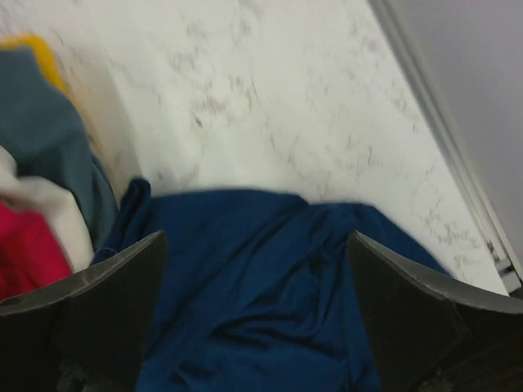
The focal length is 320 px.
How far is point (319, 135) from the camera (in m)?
0.402
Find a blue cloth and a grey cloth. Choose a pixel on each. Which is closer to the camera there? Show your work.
Blue cloth: pixel (257, 314), depth ≈ 34.0 cm
Grey cloth: pixel (42, 132), depth ≈ 26.4 cm
Comparison: 26.4 < 34.0
Closer to the camera: grey cloth
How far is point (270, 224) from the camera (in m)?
0.358
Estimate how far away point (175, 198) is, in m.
0.355
